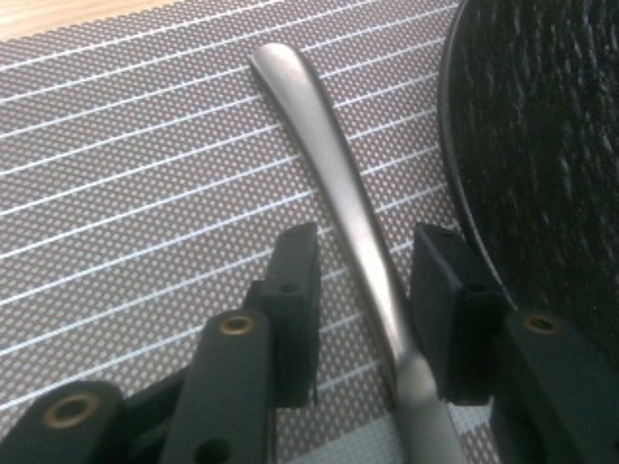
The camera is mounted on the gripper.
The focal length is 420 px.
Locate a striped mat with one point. 111,174
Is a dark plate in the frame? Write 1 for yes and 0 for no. 1
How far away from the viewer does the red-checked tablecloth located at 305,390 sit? not in the image
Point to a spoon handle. 341,174
